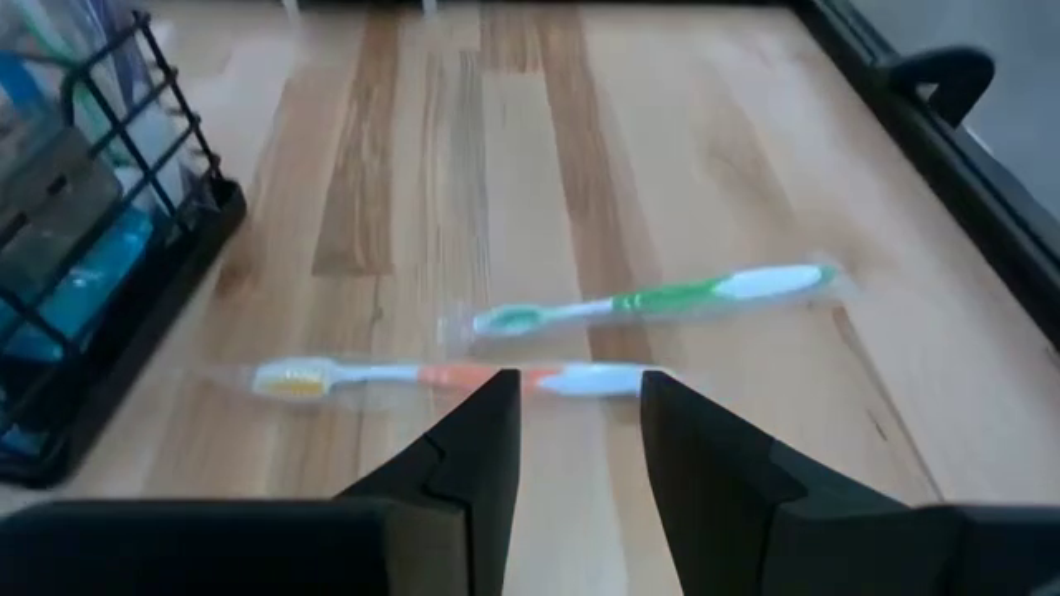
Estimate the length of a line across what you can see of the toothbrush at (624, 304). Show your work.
Real span ≈ 18.9 cm
Opposite edges: (472, 326), (835, 275)
Apparent span = √((835 − 472)² + (326 − 275)²) = 367 px
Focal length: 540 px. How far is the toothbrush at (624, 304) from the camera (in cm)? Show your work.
Depth = focal length × real span ÷ apparent span = 540 × 18.9 ÷ 367 = 27.8 cm
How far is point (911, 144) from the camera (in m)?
0.34
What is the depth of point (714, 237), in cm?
29.1
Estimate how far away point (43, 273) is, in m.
0.18
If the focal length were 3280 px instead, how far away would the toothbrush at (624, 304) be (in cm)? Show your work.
Depth = focal length × real span ÷ apparent span = 3280 × 18.9 ÷ 367 = 168.9 cm
